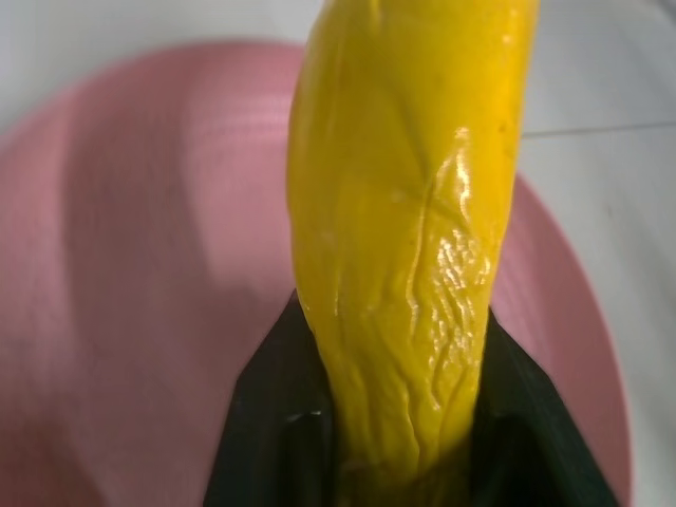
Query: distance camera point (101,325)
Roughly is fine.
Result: 4 inches
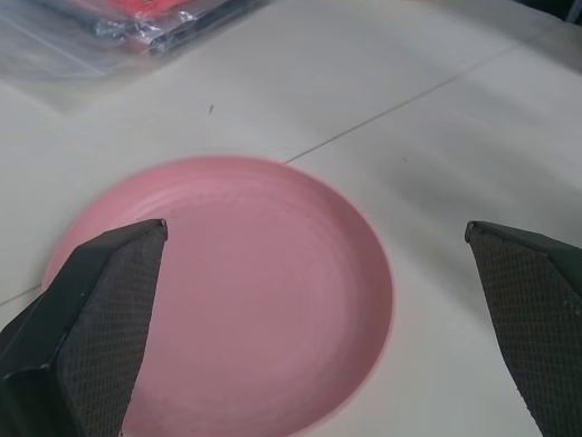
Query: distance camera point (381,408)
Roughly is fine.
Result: 9 inches
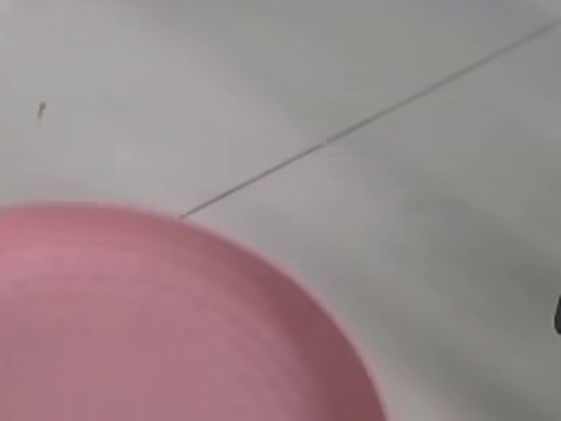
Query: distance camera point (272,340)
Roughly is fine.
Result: 12 inches
